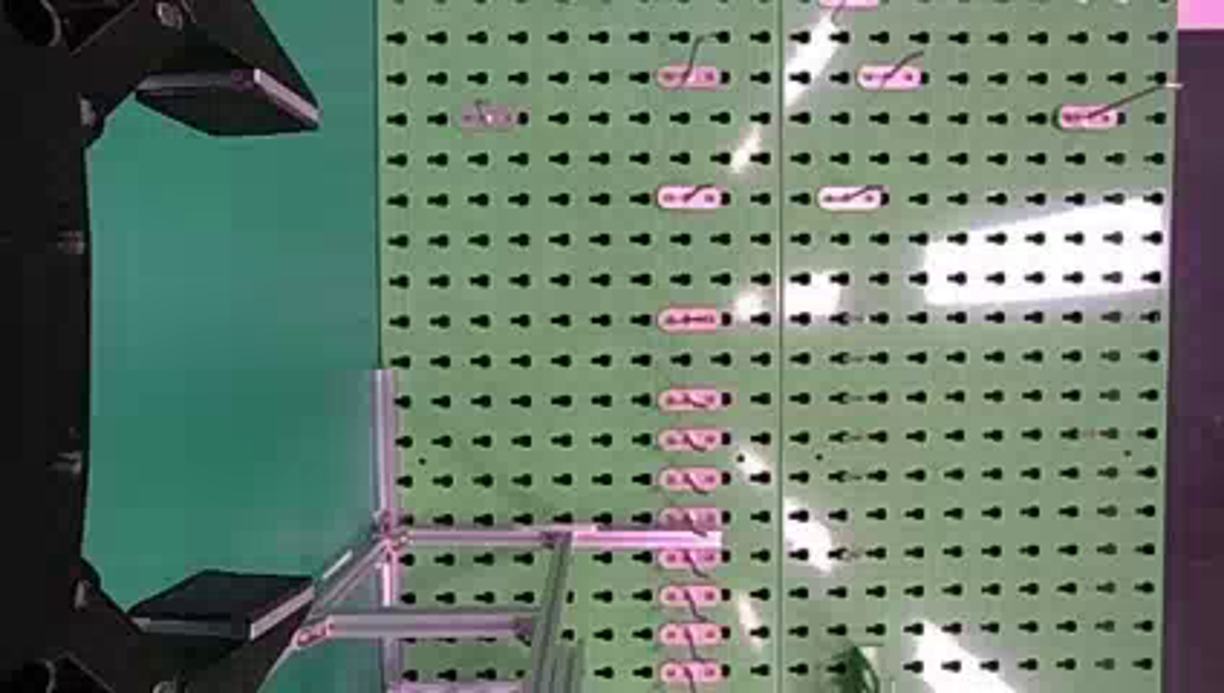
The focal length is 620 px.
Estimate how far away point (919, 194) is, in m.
0.768
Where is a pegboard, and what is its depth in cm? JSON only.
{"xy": [902, 295], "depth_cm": 77.1}
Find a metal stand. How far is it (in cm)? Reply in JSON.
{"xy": [394, 625], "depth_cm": 53.5}
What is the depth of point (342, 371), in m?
0.658
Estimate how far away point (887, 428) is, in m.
0.777
